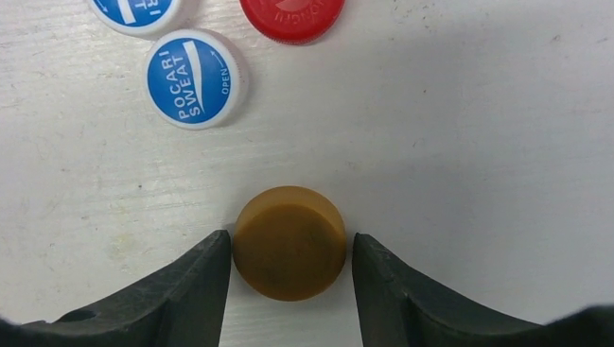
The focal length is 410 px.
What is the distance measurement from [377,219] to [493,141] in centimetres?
4.7

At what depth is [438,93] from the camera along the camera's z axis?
13.6 centimetres

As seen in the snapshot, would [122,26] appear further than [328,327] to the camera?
No

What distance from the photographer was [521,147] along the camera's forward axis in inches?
5.53

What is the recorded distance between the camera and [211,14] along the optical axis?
0.421 feet

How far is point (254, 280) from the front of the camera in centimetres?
14.0

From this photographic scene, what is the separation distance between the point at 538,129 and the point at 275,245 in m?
0.096

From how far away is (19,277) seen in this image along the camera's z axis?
15.3cm

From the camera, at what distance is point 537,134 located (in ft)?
0.457

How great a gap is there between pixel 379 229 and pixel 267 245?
41 mm

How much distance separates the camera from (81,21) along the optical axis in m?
0.129

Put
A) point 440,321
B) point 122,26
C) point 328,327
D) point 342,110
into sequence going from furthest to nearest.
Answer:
point 328,327 > point 342,110 > point 122,26 > point 440,321

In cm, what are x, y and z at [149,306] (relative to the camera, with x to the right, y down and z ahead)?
(-3.1, 2.6, 7.8)

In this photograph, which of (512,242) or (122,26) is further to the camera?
(512,242)

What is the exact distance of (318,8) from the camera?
11.9 centimetres

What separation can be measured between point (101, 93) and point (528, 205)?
15.2cm

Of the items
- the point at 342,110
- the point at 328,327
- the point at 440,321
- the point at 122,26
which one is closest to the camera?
the point at 440,321

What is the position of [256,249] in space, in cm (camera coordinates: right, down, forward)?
(-1.7, 2.5, 13.6)

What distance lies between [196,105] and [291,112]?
3.2cm

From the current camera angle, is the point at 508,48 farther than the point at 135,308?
Yes

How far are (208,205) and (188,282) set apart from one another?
5.5 centimetres

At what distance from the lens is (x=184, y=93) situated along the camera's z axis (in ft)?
0.395

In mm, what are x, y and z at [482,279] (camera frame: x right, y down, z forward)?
(66, 40, 154)
